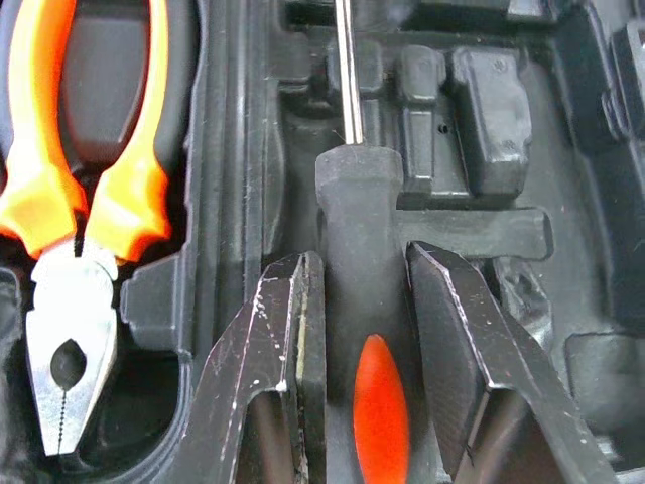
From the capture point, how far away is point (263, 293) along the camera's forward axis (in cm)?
9.8

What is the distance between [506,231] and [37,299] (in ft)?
0.46

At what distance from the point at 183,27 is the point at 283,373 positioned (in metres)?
0.11

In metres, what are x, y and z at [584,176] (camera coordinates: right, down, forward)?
(0.095, -0.024, 0.143)

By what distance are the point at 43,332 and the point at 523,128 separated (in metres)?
0.15

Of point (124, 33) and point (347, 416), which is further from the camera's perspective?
point (124, 33)

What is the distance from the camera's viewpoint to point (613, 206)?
0.14 m

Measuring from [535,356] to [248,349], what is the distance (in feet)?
0.16

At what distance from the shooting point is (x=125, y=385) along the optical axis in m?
0.10

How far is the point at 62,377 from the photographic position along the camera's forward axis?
97 millimetres

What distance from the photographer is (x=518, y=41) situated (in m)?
0.15

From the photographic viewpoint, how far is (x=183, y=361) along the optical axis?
9.8 centimetres

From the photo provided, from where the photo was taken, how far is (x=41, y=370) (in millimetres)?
96

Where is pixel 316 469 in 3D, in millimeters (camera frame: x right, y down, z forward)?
(-1, 39, 67)

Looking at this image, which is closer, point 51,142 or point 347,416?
point 347,416

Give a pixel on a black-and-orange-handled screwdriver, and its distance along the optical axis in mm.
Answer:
[355, 202], 117 mm

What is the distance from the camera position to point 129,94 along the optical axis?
0.12 metres

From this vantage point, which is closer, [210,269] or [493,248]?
[210,269]
